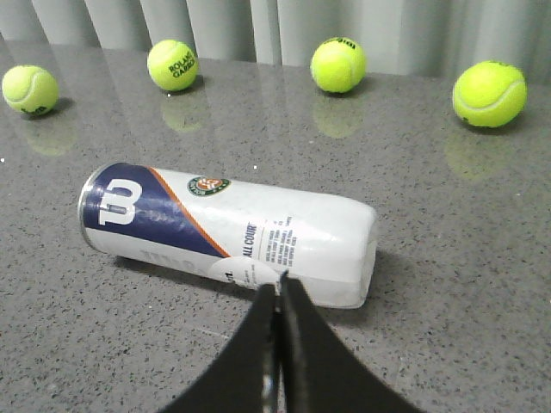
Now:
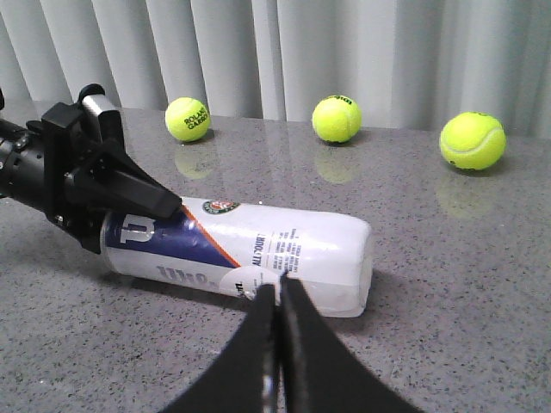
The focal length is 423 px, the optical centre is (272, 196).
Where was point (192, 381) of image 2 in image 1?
[184, 380]
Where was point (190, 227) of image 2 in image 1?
[174, 211]
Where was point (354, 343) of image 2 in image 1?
[357, 336]
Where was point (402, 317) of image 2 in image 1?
[409, 306]
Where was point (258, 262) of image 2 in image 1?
[249, 253]
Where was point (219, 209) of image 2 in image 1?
[207, 190]
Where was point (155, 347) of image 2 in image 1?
[144, 340]
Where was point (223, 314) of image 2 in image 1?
[216, 301]
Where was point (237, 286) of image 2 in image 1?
[227, 275]
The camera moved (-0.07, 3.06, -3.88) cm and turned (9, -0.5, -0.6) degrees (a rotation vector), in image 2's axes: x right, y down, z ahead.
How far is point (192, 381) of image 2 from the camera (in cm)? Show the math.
In image 1: (184, 380)
Lens distortion: small
Corrected for the turn = (184, 380) rotated by (-9, 0.5, 0.6) degrees = (178, 464)
Disparity in y = 464 - 381 = 83 px
Pixels from centre = 464 - 196 = 268 px
Depth = (focal length · move down - pixels from centre · move ahead) / disparity = (423 · 3.06 - 268 · (-3.88)) / 83 = (1294.38 - (-1039.84)) / 83 = 2334.22 / 83 = 28.1 cm
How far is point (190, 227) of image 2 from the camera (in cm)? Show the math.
In image 1: (174, 211)
Lens distortion: small
Corrected for the turn = (174, 211) rotated by (-9, 0.5, 0.6) degrees = (176, 277)
Disparity in y = 277 - 227 = 50 px
Pixels from centre = 277 - 196 = 81 px
Depth = (focal length · move down - pixels from centre · move ahead) / disparity = (423 · 3.06 - 81 · (-3.88)) / 50 = (1294.38 - (-314.28)) / 50 = 1608.66 / 50 = 32.2 cm
